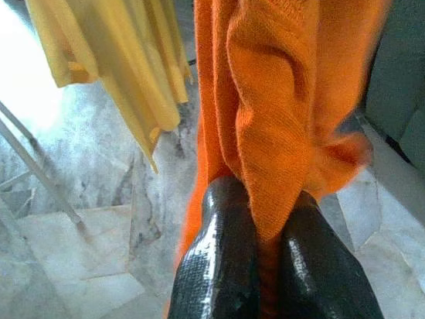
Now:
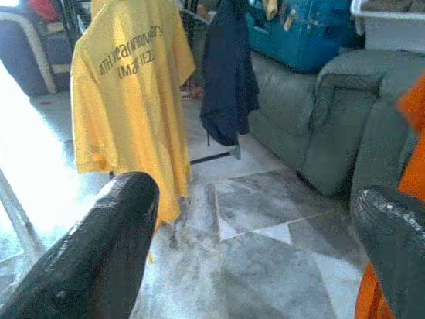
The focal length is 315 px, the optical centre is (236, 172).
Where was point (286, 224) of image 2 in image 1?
hidden
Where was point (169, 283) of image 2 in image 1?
[178, 191]
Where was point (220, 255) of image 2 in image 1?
hidden
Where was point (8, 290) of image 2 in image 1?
[28, 204]
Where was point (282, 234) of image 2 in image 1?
hidden
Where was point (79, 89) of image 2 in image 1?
out of view
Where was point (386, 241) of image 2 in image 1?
on the gripper
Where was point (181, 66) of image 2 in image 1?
out of view
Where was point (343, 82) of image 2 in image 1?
out of view
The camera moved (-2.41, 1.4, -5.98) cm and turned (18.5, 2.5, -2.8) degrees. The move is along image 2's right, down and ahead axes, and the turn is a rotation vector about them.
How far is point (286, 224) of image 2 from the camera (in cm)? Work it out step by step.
Match in image 1: hidden, so can't triangulate
Estimated depth: about 112.2 cm
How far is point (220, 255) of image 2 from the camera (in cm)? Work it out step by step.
Match in image 1: hidden, so can't triangulate
Estimated depth: about 100.5 cm
